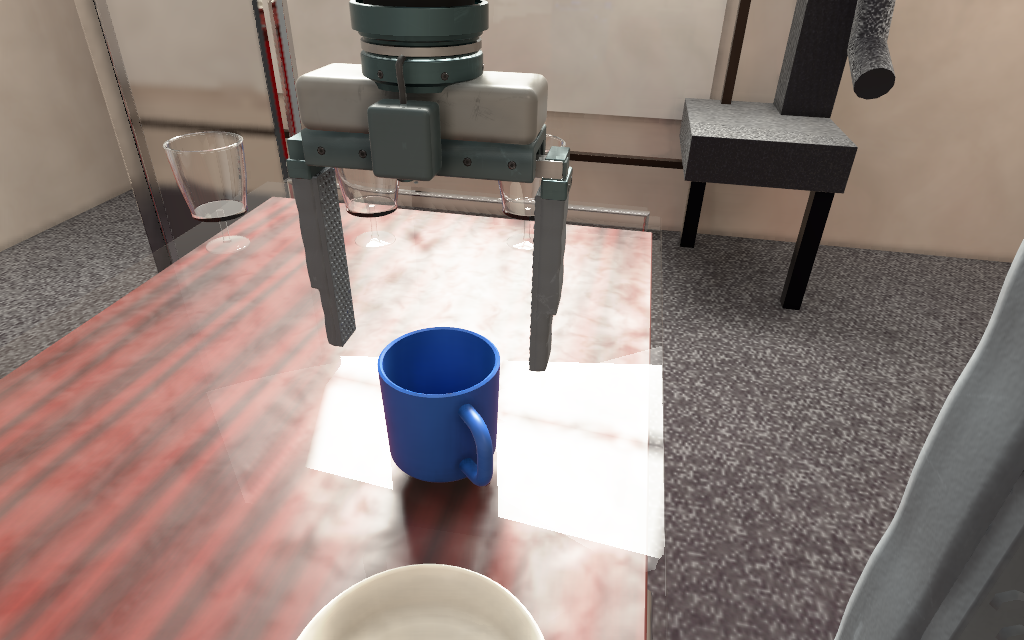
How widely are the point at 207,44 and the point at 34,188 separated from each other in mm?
1577

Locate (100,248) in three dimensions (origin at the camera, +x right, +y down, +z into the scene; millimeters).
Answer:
(-1700, -295, 2589)

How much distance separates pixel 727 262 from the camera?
2.593 m

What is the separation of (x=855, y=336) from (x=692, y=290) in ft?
1.864

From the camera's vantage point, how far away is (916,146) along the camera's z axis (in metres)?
2.489

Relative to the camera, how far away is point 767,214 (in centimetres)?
274.0

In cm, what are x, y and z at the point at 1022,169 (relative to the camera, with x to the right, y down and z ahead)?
(200.2, -59.0, 245.8)

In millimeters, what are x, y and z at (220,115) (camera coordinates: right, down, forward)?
(-817, -573, 1756)

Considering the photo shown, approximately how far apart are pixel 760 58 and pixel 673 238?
2.569 ft

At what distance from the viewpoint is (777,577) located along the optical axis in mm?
1313

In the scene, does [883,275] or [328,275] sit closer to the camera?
[328,275]

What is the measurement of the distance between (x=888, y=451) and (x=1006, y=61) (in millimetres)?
1655

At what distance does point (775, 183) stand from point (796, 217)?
0.785 meters

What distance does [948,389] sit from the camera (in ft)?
6.171

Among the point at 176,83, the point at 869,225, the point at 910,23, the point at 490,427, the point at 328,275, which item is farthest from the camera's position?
the point at 869,225

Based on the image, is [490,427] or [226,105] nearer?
[490,427]

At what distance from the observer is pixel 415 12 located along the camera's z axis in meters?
0.288

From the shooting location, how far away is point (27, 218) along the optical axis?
264.4 centimetres

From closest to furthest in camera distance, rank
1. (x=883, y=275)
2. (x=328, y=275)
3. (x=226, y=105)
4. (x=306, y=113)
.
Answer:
(x=306, y=113) < (x=328, y=275) < (x=226, y=105) < (x=883, y=275)

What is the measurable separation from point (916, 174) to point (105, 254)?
10.844ft

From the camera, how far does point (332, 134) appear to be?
33.8cm

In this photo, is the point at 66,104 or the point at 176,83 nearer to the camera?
the point at 176,83

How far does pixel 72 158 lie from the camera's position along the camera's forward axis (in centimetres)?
282.3
